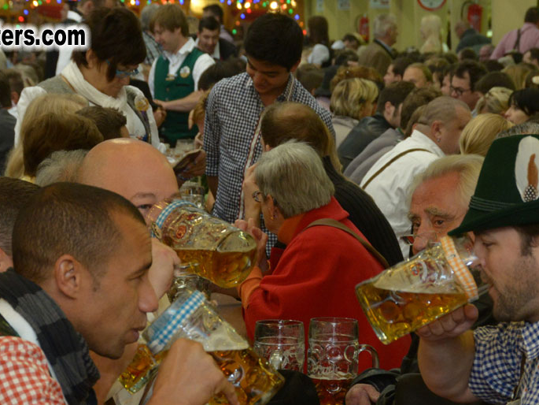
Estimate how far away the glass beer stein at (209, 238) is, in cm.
240.0
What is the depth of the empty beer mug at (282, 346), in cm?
275.2
